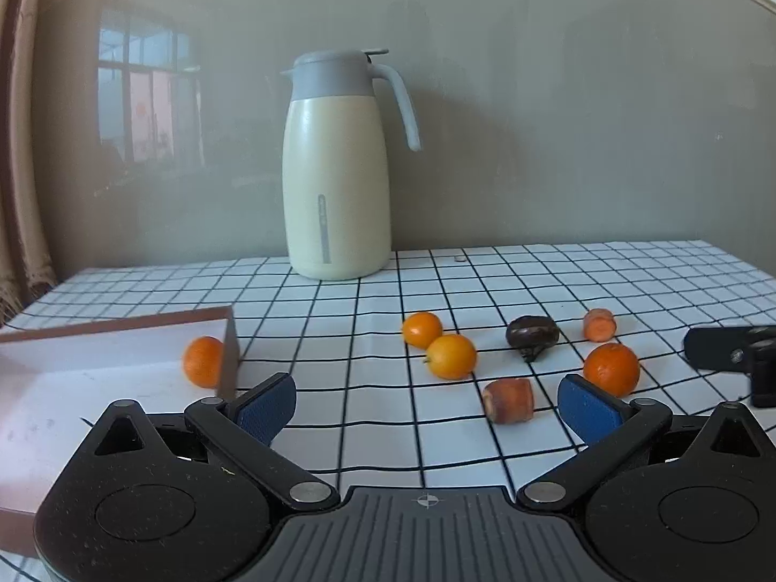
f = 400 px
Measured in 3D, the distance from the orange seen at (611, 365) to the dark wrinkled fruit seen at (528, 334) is seven centimetres.
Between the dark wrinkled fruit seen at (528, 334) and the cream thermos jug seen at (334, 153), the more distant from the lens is the cream thermos jug.
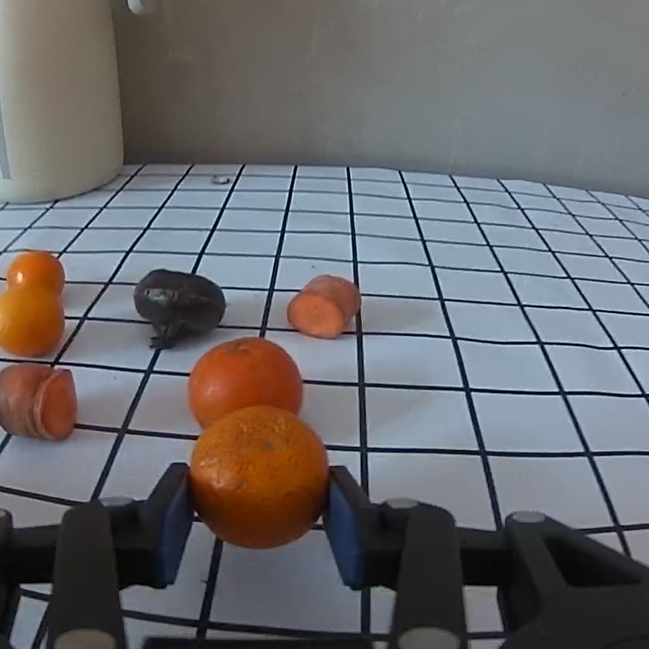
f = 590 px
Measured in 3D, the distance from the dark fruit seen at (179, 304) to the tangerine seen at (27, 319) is seven centimetres.
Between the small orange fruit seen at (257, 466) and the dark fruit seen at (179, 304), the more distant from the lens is the dark fruit.
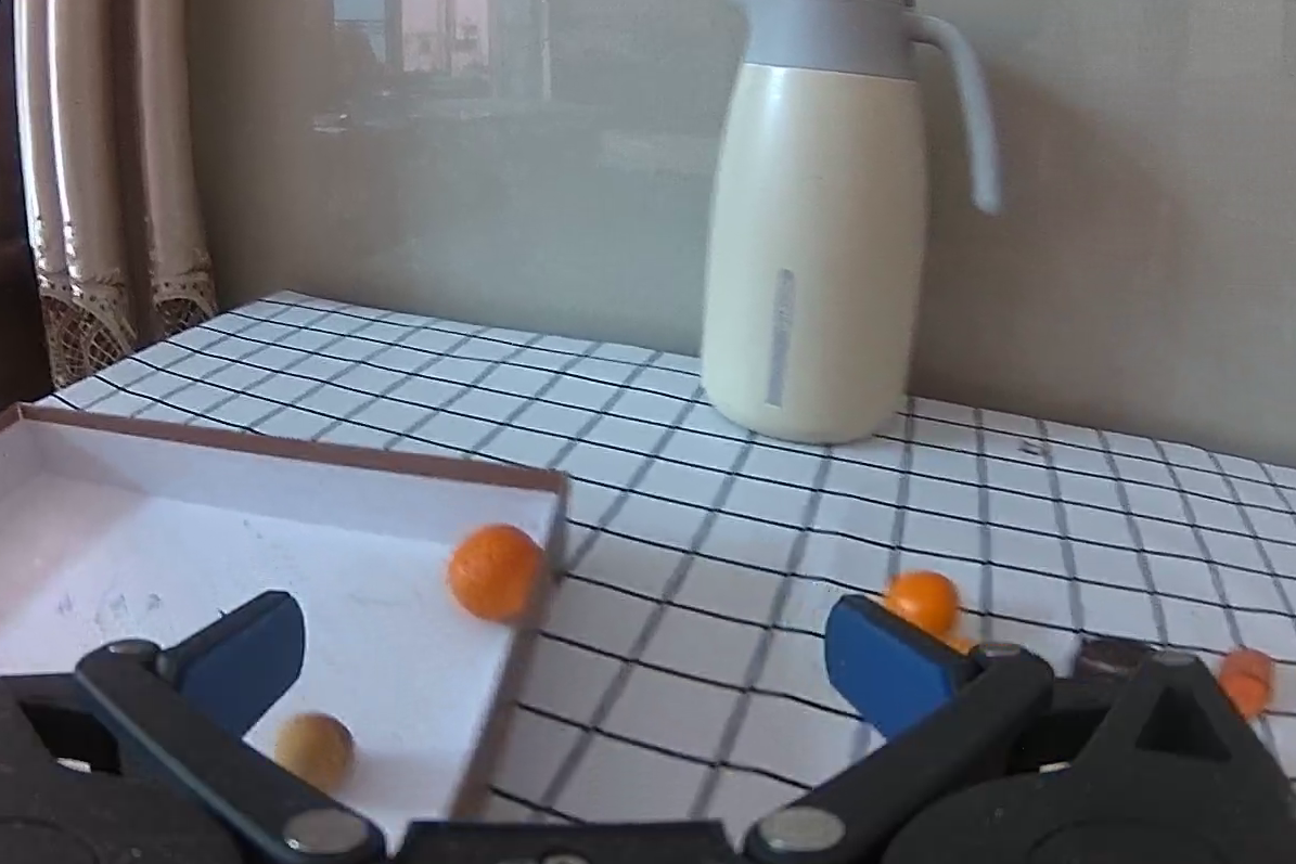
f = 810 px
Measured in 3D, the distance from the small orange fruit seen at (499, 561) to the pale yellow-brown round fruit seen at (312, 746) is eleven centimetres.
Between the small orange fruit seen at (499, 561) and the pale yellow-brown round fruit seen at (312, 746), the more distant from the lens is the small orange fruit.
